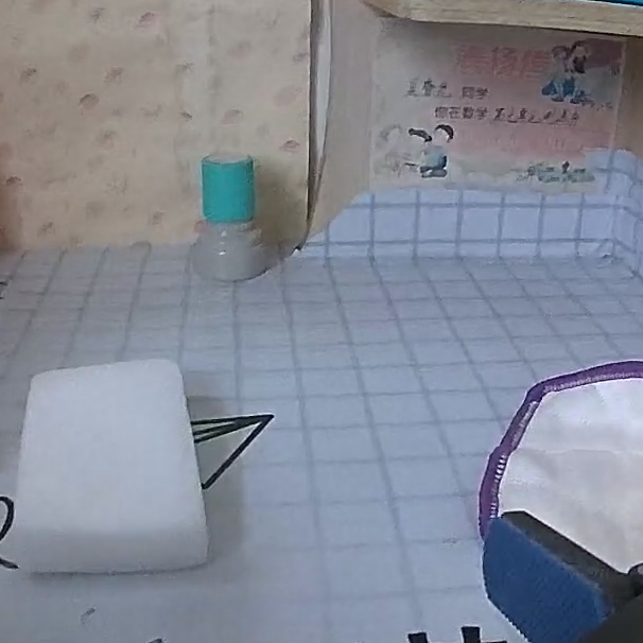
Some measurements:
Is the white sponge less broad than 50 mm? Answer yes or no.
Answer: No
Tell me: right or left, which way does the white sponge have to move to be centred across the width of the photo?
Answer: Right
